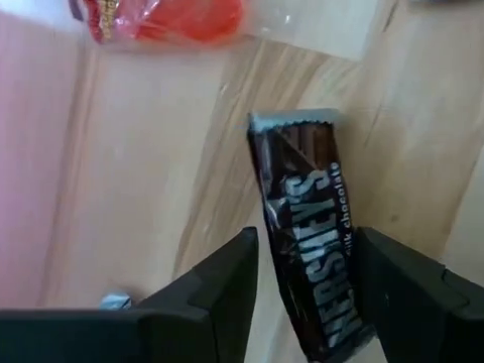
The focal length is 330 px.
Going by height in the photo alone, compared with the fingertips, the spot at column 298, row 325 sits lower.
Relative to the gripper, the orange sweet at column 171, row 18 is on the left.
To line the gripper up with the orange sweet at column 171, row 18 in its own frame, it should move 4.6 cm left and 7.0 cm up.
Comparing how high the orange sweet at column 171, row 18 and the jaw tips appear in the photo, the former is higher.
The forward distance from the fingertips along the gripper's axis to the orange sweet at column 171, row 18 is 1 inch.
